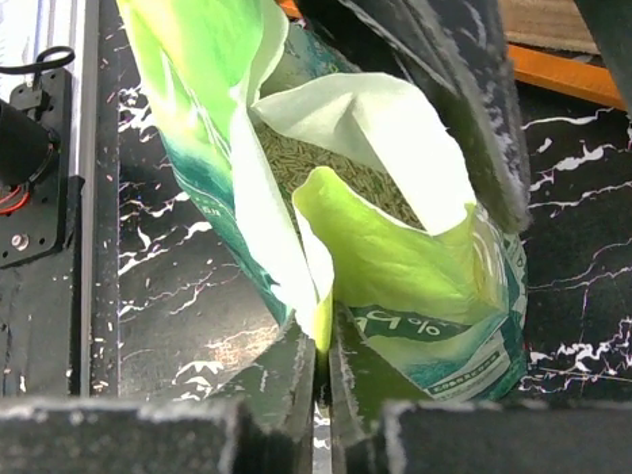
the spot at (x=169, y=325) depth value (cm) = 38.6
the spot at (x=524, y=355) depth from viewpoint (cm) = 28.5
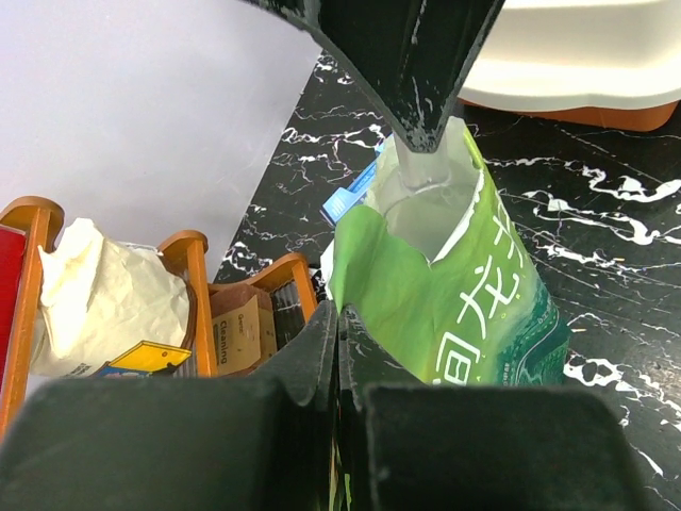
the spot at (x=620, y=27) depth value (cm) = 27.8
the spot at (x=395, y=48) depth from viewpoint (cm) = 15.0
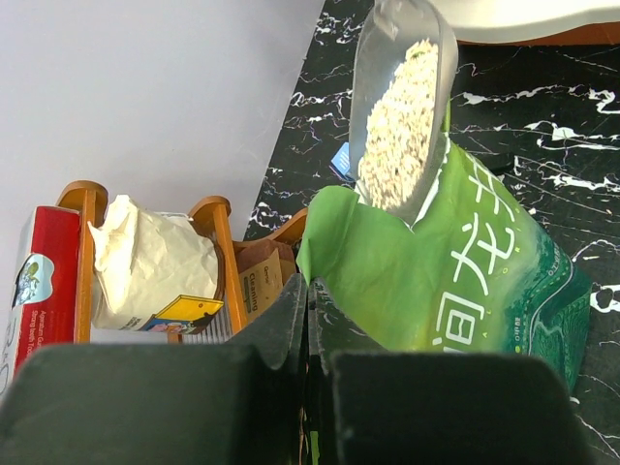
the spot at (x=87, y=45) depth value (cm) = 45.7
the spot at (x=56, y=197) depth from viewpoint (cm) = 47.0
